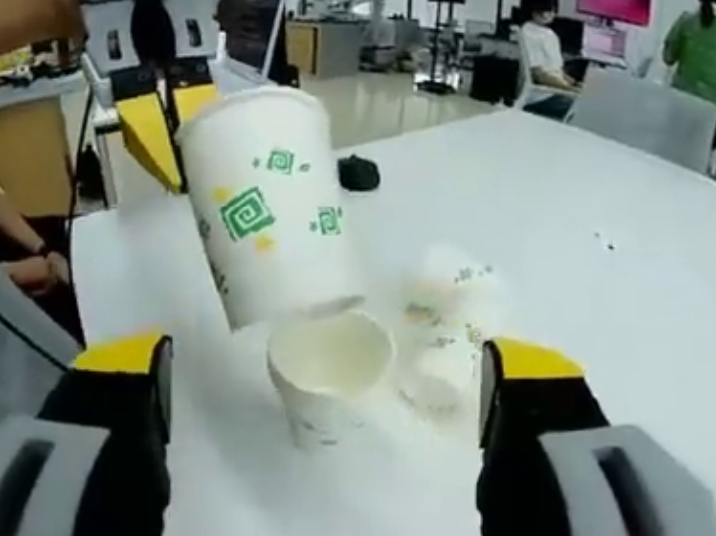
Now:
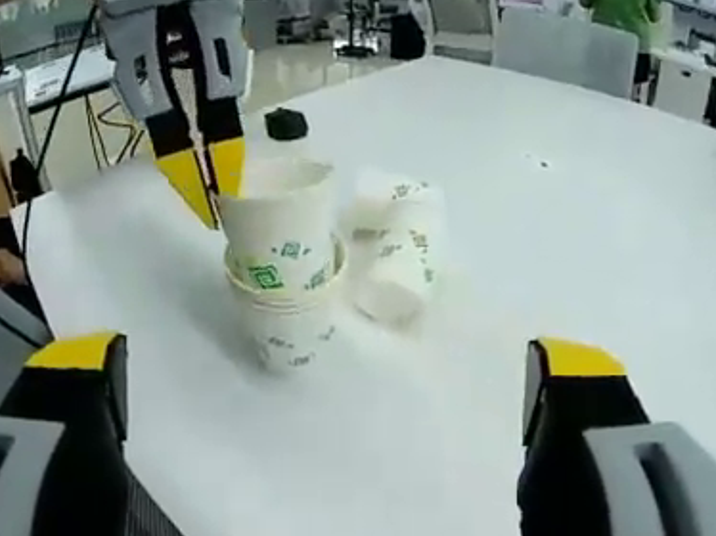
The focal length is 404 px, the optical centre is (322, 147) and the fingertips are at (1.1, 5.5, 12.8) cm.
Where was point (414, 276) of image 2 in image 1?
[462, 373]
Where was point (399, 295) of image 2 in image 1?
[444, 390]
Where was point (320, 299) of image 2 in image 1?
[363, 374]
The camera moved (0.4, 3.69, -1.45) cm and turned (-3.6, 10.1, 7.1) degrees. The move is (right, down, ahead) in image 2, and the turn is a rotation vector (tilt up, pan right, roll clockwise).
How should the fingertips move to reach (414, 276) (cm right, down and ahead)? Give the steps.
Same point in image 1: (462, 373)
Lens distortion: too large to triangulate
Depth by eye ~ 27.5 cm
Right of the camera ~ 6.6 cm
Down from the camera ~ 9.3 cm
Offset = (right, down, depth) - fingertips = (6.6, 9.3, 27.5) - (1.1, 5.5, 12.8) = (5.5, 3.8, 14.7) cm
Would closing now pinch that exact spot? no
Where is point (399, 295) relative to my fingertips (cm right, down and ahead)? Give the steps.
Same point in image 1: (444, 390)
Lens distortion: too large to triangulate
Depth by eye ~ 27.5 cm
Right of the camera ~ 5.5 cm
Down from the camera ~ 10.7 cm
Offset = (right, down, depth) - fingertips = (5.5, 10.7, 27.5) - (1.1, 5.5, 12.8) = (4.4, 5.2, 14.7) cm
Would closing now pinch that exact spot? no
